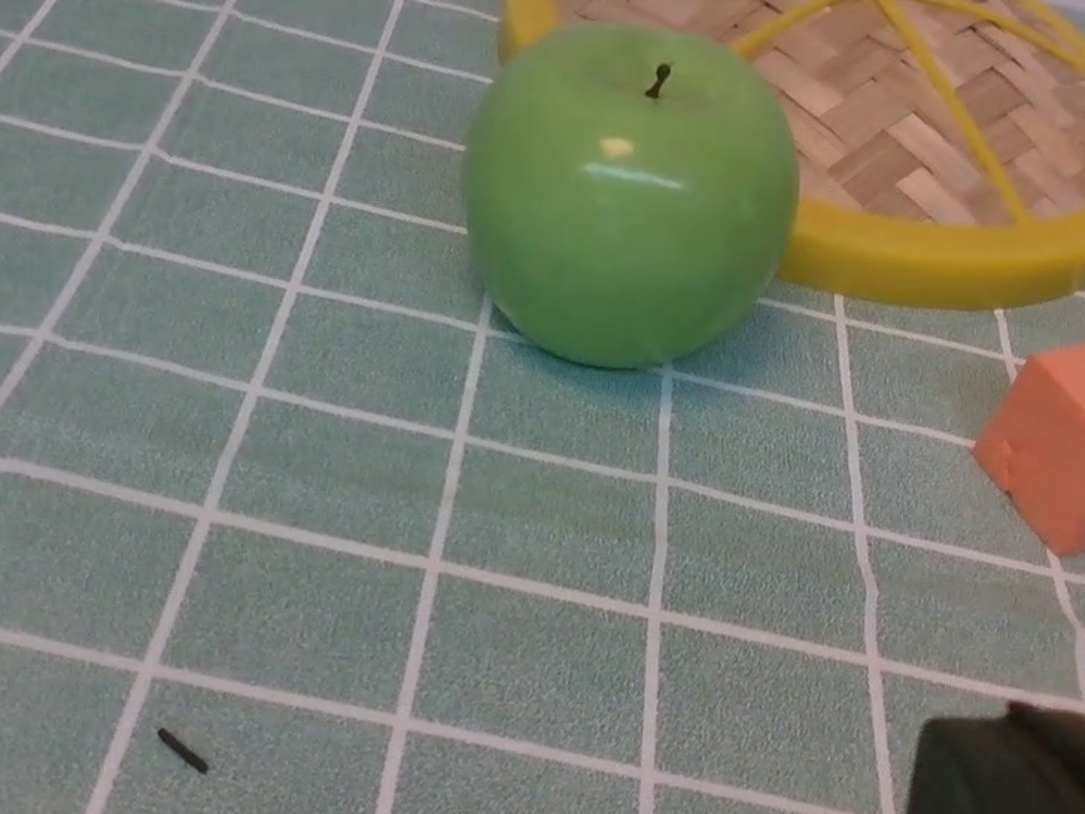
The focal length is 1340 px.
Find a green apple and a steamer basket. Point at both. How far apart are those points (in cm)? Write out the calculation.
Green apple: at (632, 143), depth ~ 28.1 cm
Steamer basket: at (976, 136), depth ~ 39.2 cm
Offset across the image ~ 11.6 cm
Depth offset = 39.2 - 28.1 = 11.1 cm
Straight-line distance = sqrt(offset across the image**2 + depth offset**2) = sqrt(11.6**2 + 11.1**2) = 16.1 cm
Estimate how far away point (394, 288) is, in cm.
33.3
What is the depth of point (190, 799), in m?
0.23
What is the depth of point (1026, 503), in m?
0.32
